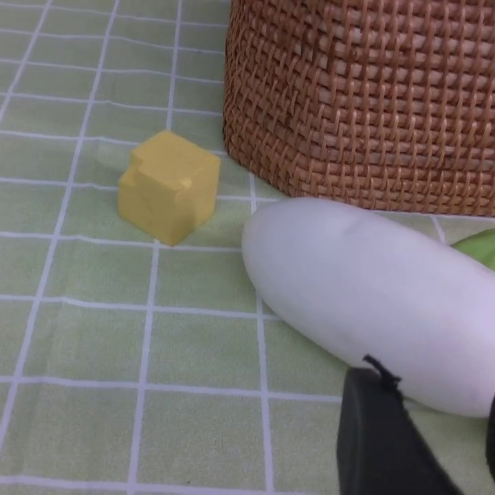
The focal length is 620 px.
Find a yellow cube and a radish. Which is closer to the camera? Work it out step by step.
Yellow cube: at (167, 183), depth ≈ 26.6 cm
Radish: at (375, 289), depth ≈ 21.5 cm
Comparison: 21.5 < 26.6
Closer to the camera: radish
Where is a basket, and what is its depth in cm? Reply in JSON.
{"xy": [439, 107], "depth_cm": 27.6}
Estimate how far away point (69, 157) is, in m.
0.33
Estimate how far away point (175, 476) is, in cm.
21.1
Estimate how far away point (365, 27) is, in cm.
25.3
